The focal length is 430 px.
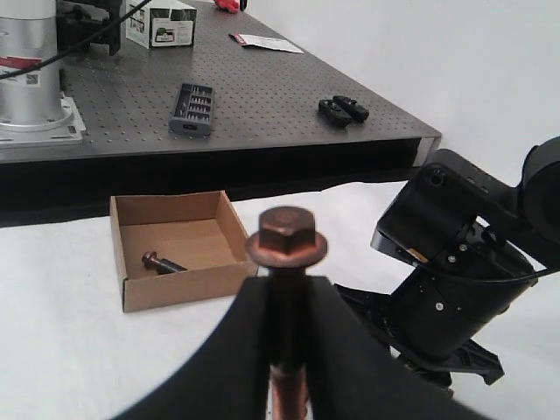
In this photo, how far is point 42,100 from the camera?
597 mm

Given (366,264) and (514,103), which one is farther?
(514,103)

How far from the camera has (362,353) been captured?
0.078 m

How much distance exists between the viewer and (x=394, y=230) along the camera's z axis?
32.2cm

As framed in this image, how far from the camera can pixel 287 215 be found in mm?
101

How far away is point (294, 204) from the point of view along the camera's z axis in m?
0.708

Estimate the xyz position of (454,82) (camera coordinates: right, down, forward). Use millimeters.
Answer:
(376, -235, 941)

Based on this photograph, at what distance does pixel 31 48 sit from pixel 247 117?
0.375 m

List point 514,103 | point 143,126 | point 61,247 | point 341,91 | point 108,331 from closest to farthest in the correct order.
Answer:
point 108,331
point 61,247
point 143,126
point 514,103
point 341,91

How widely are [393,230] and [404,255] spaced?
2.3 cm

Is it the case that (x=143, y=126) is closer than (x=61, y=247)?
No

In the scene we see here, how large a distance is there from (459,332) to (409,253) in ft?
0.217

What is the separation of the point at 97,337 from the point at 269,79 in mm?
781

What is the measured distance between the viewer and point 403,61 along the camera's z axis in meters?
1.060

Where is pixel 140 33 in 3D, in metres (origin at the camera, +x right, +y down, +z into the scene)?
(-0.343, -0.386, 1.067)

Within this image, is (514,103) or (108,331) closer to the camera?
(108,331)

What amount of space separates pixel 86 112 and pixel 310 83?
578 millimetres

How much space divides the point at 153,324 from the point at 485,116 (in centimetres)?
75.8

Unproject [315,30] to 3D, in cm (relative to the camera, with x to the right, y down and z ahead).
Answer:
(10.9, -50.6, 136.2)

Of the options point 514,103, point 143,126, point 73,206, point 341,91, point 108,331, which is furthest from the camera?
point 341,91

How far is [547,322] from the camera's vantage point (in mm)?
584

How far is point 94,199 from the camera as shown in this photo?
0.626 meters

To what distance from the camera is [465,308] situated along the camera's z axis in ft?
1.011
